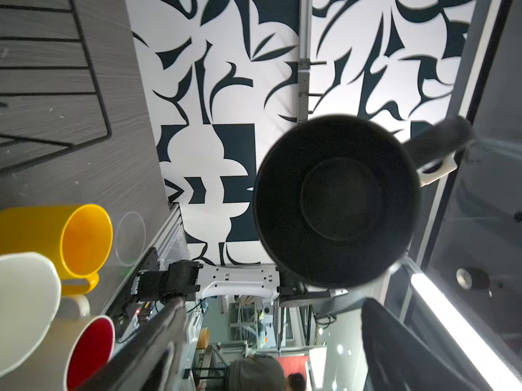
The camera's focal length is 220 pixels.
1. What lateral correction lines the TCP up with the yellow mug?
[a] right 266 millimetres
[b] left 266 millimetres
b
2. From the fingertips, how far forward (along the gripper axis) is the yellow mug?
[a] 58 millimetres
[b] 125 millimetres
b
